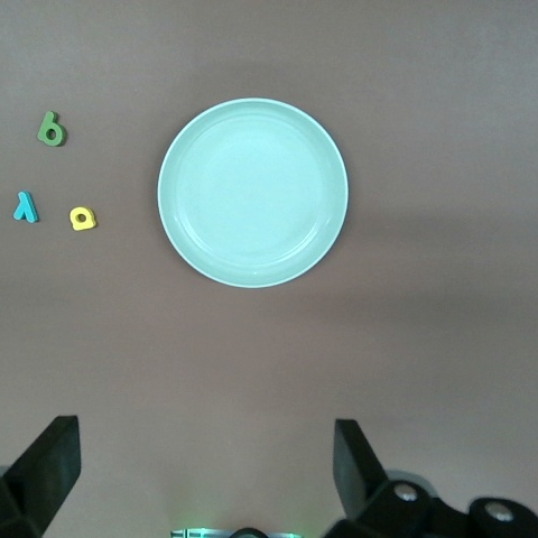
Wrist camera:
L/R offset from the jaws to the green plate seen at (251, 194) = right: 27 mm
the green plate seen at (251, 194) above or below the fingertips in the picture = above
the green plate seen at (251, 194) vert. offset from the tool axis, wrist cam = up: 106 mm
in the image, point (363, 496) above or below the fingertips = below
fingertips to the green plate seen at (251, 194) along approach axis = 324 mm
